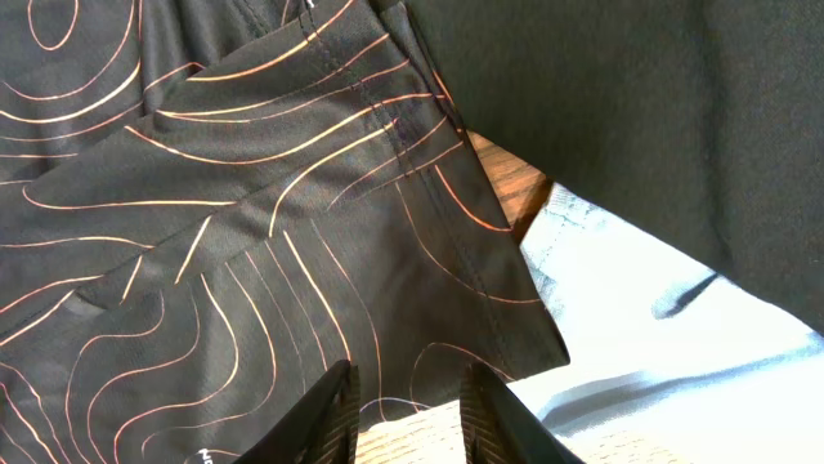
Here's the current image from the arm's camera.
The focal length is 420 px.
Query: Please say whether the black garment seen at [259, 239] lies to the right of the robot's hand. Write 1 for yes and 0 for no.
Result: 0
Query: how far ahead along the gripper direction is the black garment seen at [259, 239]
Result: About 0.065 m.
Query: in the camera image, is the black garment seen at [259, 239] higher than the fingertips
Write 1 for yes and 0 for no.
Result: 1.
